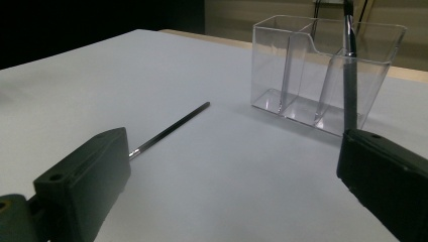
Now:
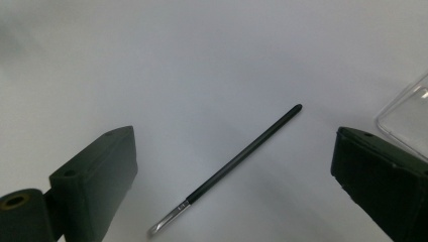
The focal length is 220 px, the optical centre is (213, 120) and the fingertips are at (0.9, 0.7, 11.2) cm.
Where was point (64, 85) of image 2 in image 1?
[48, 112]
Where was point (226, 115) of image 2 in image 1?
[163, 112]
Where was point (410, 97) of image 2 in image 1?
[266, 92]
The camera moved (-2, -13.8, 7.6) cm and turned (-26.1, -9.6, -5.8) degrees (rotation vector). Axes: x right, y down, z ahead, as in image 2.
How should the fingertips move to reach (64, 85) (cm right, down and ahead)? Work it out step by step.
Match in image 1: (48, 112)
Lens distortion: small
Corrected for the turn = (48, 112) rotated by (26.1, 9.6, 5.8) degrees = (88, -7)
Shift in y = -7 - 85 = -92 px
Pixels from centre = -7 - 120 = -127 px
Depth = (focal length × move down - pixels from centre × move ahead) / shift = (220 × (-13.8) - (-127) × 7.6) / (-92) = (-3036 - (-965.2)) / (-92) = -2070.8 / (-92) = 22.5 cm
Right of the camera ≈ -15.4 cm
Down from the camera ≈ -3.7 cm
From the fingertips = (right, down, depth) - fingertips = (-15.4, -3.7, 22.5) - (0.9, 0.7, 11.2) = (-16.3, -4.4, 11.3) cm
Would the fingertips close on that exact spot? no
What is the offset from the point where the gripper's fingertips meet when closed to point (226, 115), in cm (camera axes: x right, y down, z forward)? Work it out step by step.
Match in image 1: (163, 112)
Lens distortion: small
Corrected for the turn = (163, 112) rotated by (26.1, 9.6, 5.8) degrees = (204, 0)
Shift in y = 0 - 115 = -115 px
Pixels from centre = 0 - 120 = -120 px
Depth = (focal length × move down - pixels from centre × move ahead) / shift = (220 × (-13.8) - (-120) × 7.6) / (-115) = (-3036 - (-912)) / (-115) = -2124 / (-115) = 18.5 cm
Right of the camera = (x - centre x) × depth / focal length = (226 - 213) × 18.5 / 220 = 1.1 cm
Down from the camera = (y - centre y) × depth / focal length = (115 - 120) × 18.5 / 220 = -0.4 cm
From the fingertips = (right, down, depth) - fingertips = (1.1, -0.4, 18.5) - (0.9, 0.7, 11.2) = (0.2, -1.1, 7.3) cm
Would the fingertips close on that exact spot? no
